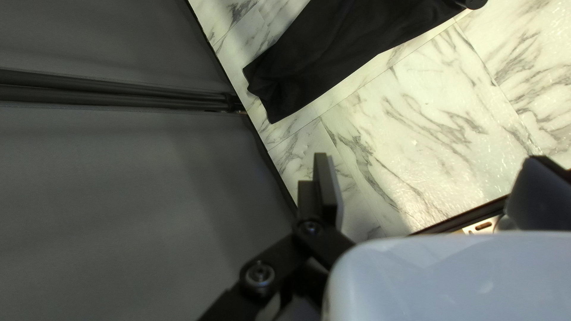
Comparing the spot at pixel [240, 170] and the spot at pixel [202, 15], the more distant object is the spot at pixel [202, 15].
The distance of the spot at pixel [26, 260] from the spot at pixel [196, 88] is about 47.5 cm.
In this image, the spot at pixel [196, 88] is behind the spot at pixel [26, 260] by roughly 37.8 cm.
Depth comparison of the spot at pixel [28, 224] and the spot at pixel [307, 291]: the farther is the spot at pixel [28, 224].
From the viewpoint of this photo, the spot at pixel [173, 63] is 70.5 cm away.
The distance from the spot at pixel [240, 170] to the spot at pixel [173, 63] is 27.7 cm.
